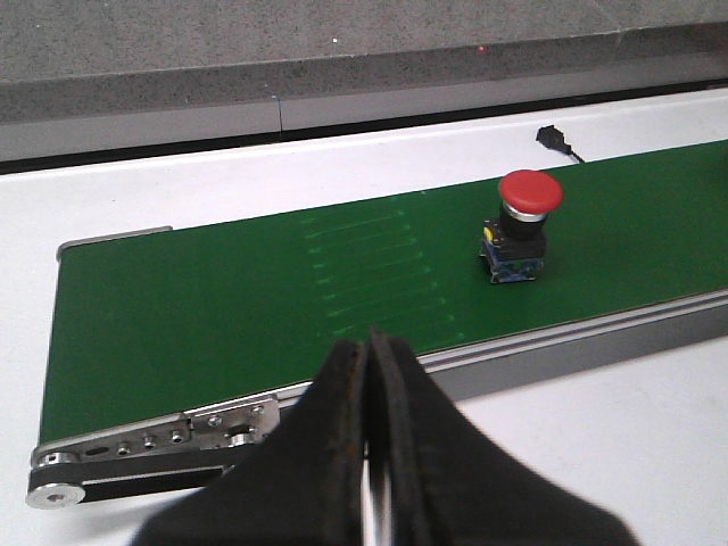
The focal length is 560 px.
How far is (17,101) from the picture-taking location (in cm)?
50.5

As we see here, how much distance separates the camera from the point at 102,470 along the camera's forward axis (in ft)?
0.975

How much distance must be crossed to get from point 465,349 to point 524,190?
105 mm

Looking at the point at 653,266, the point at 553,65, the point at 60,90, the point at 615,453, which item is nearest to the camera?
the point at 615,453

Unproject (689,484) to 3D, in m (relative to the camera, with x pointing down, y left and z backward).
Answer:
(0.152, -0.209, -0.361)

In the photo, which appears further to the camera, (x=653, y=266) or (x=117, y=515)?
(x=653, y=266)

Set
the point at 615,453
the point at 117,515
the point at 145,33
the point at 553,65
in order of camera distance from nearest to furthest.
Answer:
the point at 117,515, the point at 615,453, the point at 145,33, the point at 553,65

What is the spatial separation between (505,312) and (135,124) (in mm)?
404

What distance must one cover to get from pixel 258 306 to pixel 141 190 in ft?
0.810

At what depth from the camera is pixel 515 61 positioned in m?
0.594

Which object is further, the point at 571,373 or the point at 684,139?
the point at 684,139

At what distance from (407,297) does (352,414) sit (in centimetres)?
29.1

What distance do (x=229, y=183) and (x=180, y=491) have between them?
0.298 meters

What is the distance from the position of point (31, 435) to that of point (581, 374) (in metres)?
0.386

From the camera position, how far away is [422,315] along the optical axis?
14.38 inches

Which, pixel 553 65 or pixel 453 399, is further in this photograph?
pixel 553 65

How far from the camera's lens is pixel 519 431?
15.10 inches

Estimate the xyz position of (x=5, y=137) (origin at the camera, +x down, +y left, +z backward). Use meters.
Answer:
(-0.105, 0.340, -0.532)

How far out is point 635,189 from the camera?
45.6cm

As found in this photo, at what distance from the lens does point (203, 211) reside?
526mm

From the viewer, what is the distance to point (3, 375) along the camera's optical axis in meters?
0.403

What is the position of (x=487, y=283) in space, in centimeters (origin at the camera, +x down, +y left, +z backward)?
(2.5, -8.4, -38.4)

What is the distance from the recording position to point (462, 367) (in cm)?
36.6
